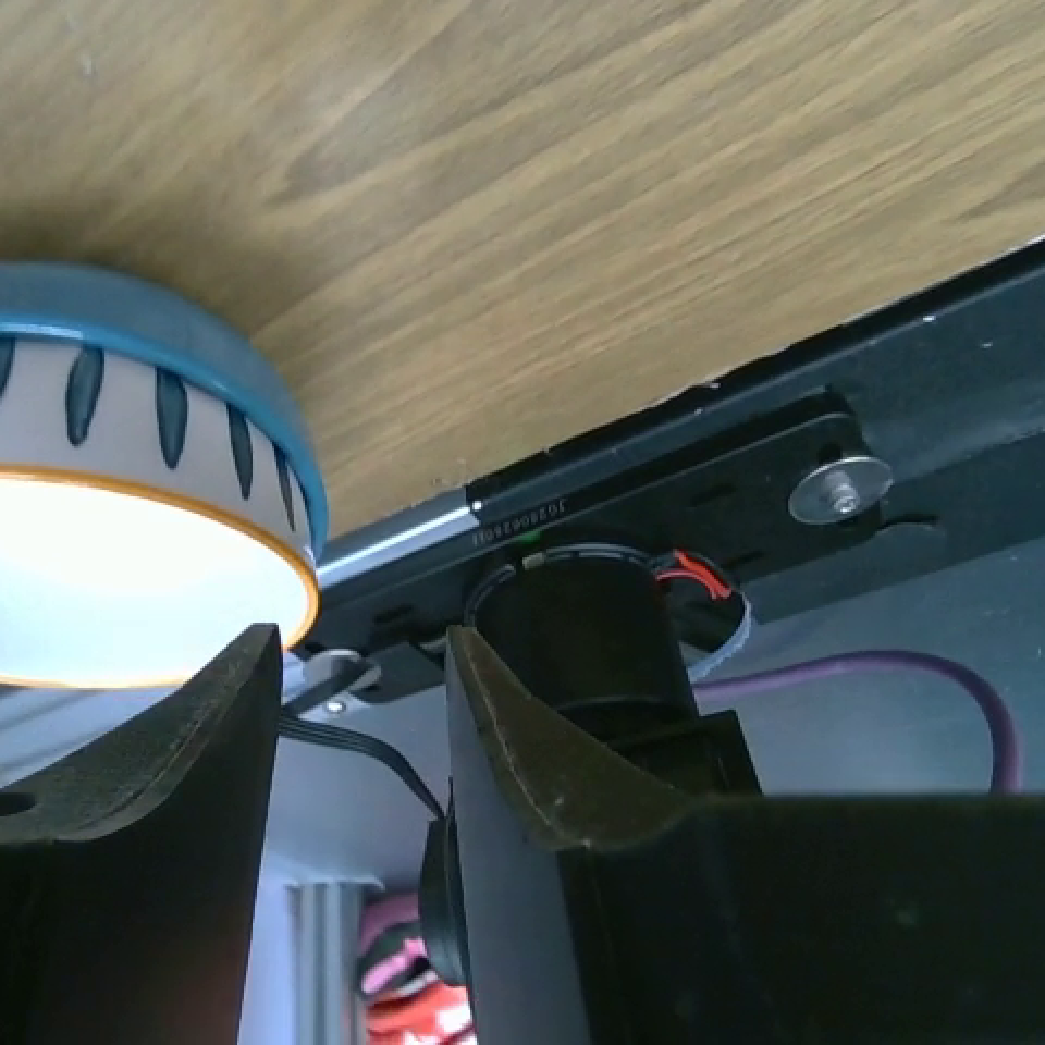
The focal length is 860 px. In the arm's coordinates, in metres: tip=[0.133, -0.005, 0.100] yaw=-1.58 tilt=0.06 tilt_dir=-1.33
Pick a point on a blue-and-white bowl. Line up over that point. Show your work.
Blue-and-white bowl: at (44, 469)
Going straight down, the gripper lands at: (349, 327)
Offset right in the picture ≈ -0.049 m
Offset up in the picture ≈ 0.029 m (measured parallel to the ground, though from here the point appears below the landing spot)
Picture right, in the arm's axes = (cos(yaw), sin(yaw)) = (cos(-1.58), sin(-1.58)) = (-0.009, -1.000)
Picture up, in the arm's axes = (-sin(yaw), cos(yaw)) = (1.000, -0.009)
Move = offset right × picture right + offset up × picture up = -0.049 × (-0.009, -1.000) + 0.029 × (1.000, -0.009) = (0.029, 0.049) m
Goal = tip + move = (0.133, -0.005) + (0.029, 0.049) = (0.162, 0.044) m
Distance to move = √(0.029² + 0.049²) = 0.057 m
Lined up before moving (within 0.02 m)? 0.057 ≥ 0.02, so no
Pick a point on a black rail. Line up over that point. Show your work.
Black rail: at (915, 414)
Going straight down, the gripper lands at: (349, 327)
Offset right in the picture ≈ 0.161 m
Offset up in the picture ≈ -0.038 m
Picture right, in the arm's axes = (cos(yaw), sin(yaw)) = (cos(-1.58), sin(-1.58)) = (-0.009, -1.000)
Picture up, in the arm's axes = (-sin(yaw), cos(yaw)) = (1.000, -0.009)
Move = offset right × picture right + offset up × picture up = 0.161 × (-0.009, -1.000) + (-0.038) × (1.000, -0.009) = (-0.039, -0.161) m
Goal = tip + move = (0.133, -0.005) + (-0.039, -0.161) = (0.094, -0.166) m
Distance to move = √((-0.039)² + (-0.161)²) = 0.166 m
Lined up before moving (within 0.02 m)? 0.166 ≥ 0.02, so no
